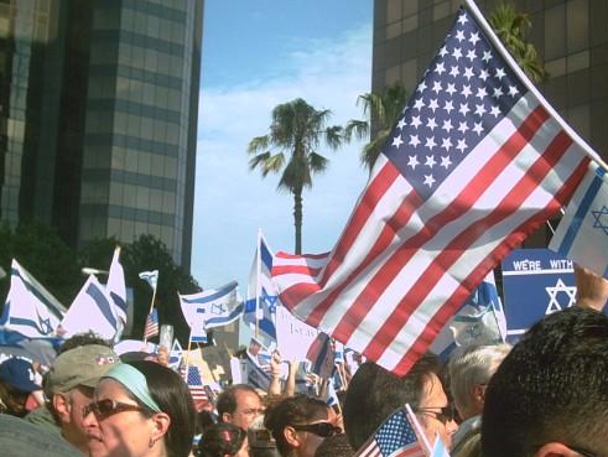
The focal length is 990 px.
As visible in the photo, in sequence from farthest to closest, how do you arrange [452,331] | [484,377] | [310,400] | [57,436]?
[452,331]
[310,400]
[484,377]
[57,436]

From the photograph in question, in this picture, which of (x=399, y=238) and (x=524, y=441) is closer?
(x=524, y=441)

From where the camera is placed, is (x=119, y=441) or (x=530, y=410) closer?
(x=530, y=410)

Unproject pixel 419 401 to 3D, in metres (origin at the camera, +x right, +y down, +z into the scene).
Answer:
(0.47, 0.71, 4.04)

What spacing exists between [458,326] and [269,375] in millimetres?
5913

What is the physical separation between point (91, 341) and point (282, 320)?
7.51 m

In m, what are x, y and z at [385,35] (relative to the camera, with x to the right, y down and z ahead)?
(3.32, -7.84, 40.11)

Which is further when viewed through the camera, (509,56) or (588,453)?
(509,56)

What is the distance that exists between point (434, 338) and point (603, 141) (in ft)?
90.3

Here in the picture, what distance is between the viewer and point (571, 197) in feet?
14.1

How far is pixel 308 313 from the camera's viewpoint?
16.2 feet

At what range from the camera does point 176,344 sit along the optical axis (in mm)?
20019

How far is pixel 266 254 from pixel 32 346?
373 centimetres

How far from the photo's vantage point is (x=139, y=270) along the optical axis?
214ft

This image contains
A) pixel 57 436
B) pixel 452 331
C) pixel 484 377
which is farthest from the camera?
pixel 452 331

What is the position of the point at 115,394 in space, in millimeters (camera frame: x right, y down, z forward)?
(-742, 654, 3906)

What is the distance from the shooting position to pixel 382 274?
4.68 metres

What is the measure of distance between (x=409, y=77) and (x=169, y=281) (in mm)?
31164

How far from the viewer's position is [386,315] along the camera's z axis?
460 centimetres

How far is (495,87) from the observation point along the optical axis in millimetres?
4532

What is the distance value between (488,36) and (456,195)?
74 centimetres

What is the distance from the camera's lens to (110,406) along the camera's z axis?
3.91 m

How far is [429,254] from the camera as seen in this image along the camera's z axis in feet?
15.1
